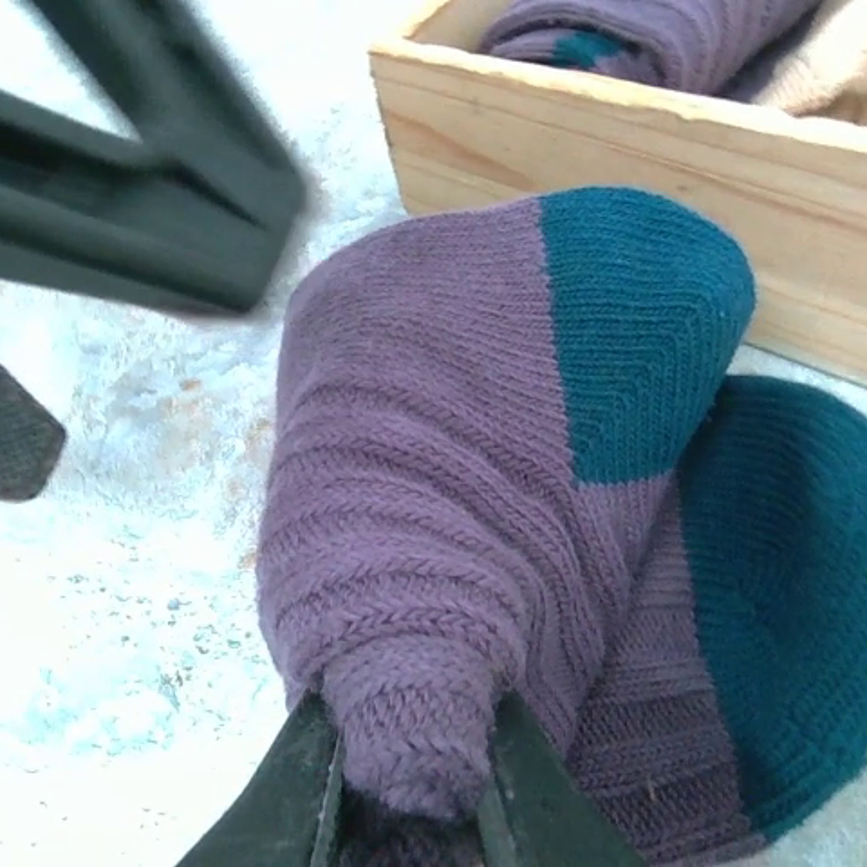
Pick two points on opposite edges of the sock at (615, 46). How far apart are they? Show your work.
True span ~ 6.4 cm
Edges: (481, 46), (763, 46)
Span in pixels = 763 - 481 = 282 px
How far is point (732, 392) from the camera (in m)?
0.121
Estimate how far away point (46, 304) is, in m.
0.212
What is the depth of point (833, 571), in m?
0.097
